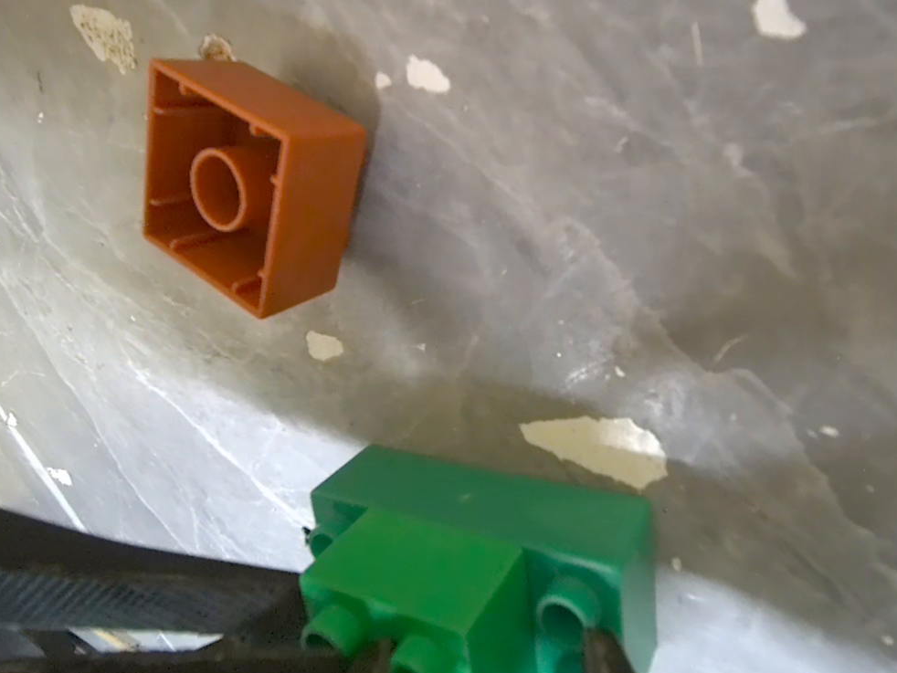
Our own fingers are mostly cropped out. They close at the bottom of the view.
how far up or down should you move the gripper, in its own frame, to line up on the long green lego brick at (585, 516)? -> Up 0.8 inches.
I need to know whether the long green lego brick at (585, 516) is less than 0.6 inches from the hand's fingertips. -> Nope.
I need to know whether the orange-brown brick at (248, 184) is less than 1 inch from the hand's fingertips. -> Nope.
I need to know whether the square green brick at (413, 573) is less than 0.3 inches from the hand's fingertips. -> Nope.
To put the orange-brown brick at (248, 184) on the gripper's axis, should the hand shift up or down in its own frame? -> Up.
